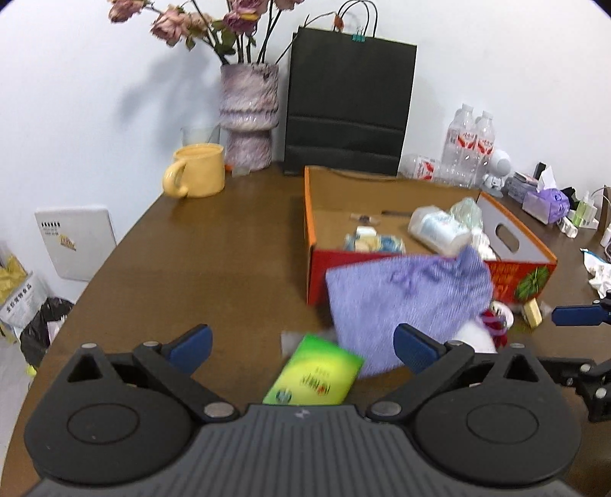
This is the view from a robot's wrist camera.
From where the picture was taken, the spot at pixel column 221, row 150 is about 47.9cm away.
The distance between the lens and the spot at pixel column 513, row 172 is 70.6cm.
Measured from the camera, the spot at pixel column 364, row 337 is 21.6cm away.
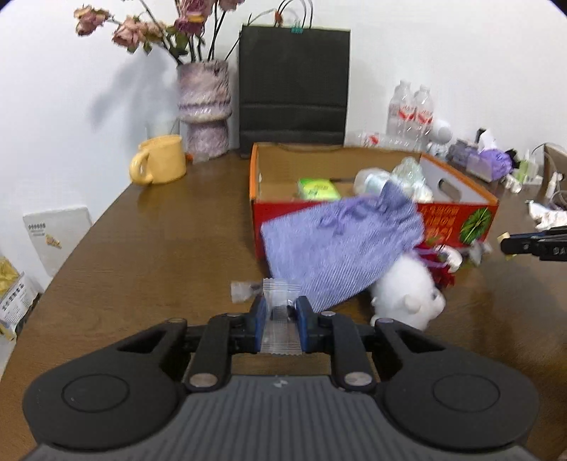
From where the picture was taken, the spot at pixel column 430, row 34 is about 53.0cm away.
The distance between the lens and the spot at pixel column 185, row 27 is 36.6cm.
Measured from the camera, the spot at pixel column 191, row 337 is 8.8cm away.
